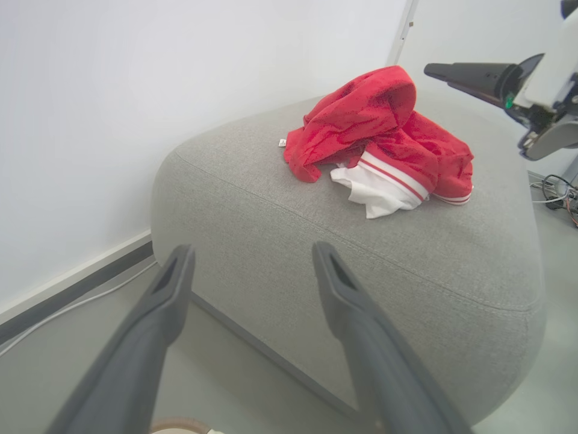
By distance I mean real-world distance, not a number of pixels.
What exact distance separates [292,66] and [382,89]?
59.2cm

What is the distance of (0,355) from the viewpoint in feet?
1.41

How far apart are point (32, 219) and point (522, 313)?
635 mm

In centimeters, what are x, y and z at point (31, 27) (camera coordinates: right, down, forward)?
(-30.2, -22.4, 29.8)

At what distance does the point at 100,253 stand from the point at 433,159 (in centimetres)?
60.5

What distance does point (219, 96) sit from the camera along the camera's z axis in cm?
63.9

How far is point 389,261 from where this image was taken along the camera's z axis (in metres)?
0.32

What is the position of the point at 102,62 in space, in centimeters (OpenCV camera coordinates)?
(-27.0, -22.4, 39.0)

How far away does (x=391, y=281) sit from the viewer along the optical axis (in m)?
0.31

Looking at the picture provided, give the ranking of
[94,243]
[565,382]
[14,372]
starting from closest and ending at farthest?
1. [14,372]
2. [94,243]
3. [565,382]

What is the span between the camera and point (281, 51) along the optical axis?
0.74 m

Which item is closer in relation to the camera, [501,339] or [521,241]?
[501,339]

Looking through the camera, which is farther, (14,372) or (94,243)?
(94,243)

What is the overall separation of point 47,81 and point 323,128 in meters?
0.36

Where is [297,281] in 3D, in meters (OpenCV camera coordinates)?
(0.010, 0.076, 0.354)

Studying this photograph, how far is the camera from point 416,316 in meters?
0.30

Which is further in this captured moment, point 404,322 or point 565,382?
point 565,382

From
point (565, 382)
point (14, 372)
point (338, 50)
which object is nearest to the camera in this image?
point (14, 372)

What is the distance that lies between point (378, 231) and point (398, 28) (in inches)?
55.93

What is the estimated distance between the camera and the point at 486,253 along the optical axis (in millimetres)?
326

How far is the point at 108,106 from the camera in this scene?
0.43 metres

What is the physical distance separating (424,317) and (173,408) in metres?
0.39

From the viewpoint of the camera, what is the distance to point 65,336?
0.48 metres
